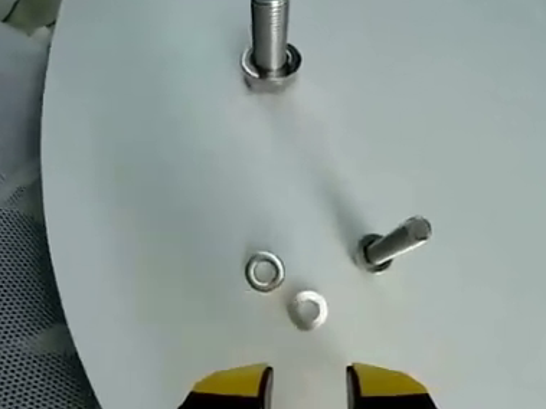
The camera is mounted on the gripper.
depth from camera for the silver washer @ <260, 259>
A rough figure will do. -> Approx. 153 millimeters
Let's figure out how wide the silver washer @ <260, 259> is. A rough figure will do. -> Approx. 20 millimeters
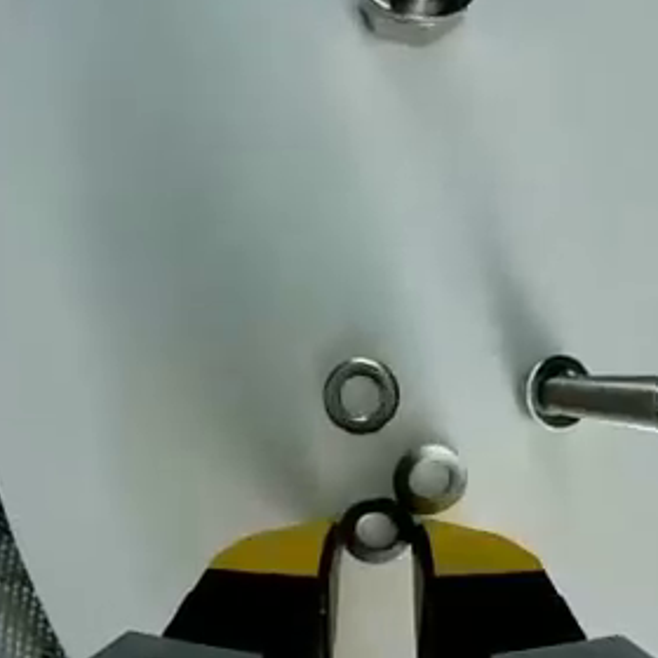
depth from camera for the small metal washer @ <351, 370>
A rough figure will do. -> Approx. 131 millimeters
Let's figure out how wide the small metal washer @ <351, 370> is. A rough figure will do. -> Approx. 19 millimeters
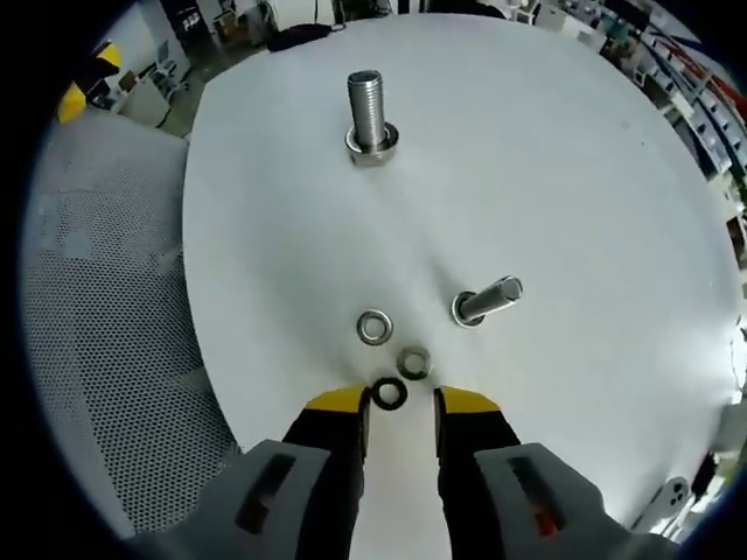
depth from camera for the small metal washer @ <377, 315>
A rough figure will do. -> Approx. 137 millimeters
